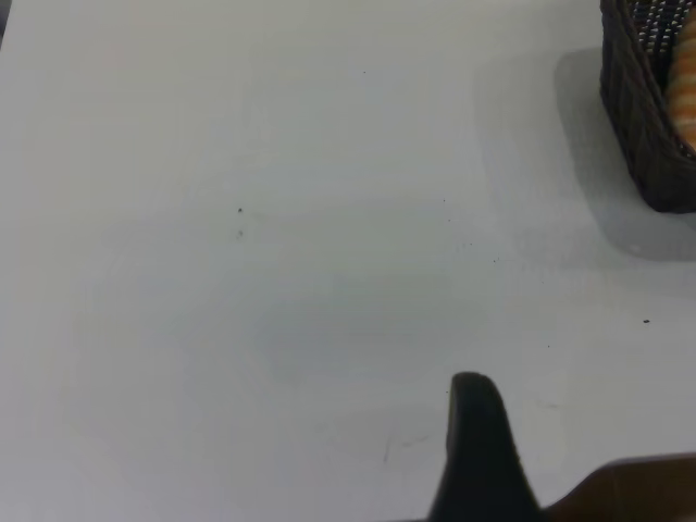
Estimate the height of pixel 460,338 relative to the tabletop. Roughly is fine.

approx. 0 cm

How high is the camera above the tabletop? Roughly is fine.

approx. 43 cm

